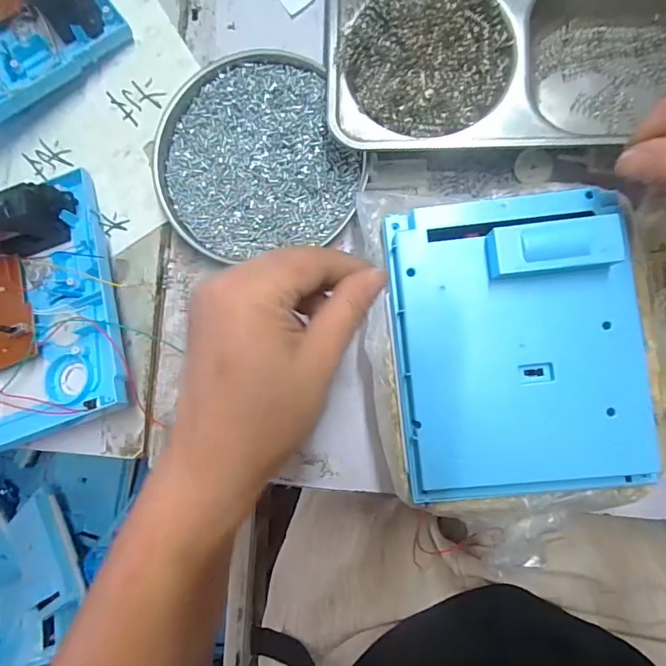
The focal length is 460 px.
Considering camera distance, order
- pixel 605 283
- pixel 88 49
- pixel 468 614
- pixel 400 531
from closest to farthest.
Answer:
pixel 605 283 → pixel 88 49 → pixel 468 614 → pixel 400 531

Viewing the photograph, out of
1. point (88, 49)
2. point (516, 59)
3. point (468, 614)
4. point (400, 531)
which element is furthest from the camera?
point (400, 531)

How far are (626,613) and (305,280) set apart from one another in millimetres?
343

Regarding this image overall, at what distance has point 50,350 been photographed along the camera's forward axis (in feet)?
0.947

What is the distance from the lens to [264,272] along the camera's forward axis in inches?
7.16

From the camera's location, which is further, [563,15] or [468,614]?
[468,614]

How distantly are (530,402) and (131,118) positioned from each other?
31.3 cm

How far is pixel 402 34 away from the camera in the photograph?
0.267 m

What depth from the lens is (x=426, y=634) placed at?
0.331 meters

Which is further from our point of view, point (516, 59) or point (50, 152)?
point (50, 152)

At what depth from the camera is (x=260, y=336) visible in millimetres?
183

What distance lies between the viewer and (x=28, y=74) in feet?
0.996

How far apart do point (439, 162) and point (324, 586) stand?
339 millimetres

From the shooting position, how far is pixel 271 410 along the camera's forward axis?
0.611 ft

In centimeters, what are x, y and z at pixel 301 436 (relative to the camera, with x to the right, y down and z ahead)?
(-1.4, 4.5, 19.9)

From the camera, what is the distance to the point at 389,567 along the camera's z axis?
0.377 m

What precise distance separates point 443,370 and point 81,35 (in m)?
0.318

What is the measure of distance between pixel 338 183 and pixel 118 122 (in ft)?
0.523

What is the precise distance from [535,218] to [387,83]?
0.385 feet

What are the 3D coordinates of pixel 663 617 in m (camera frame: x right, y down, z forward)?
(0.239, 0.206, 0.332)

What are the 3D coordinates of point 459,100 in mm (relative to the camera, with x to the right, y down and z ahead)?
(74, -137, 270)

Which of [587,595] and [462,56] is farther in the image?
[587,595]

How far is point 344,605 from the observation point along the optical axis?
373 mm
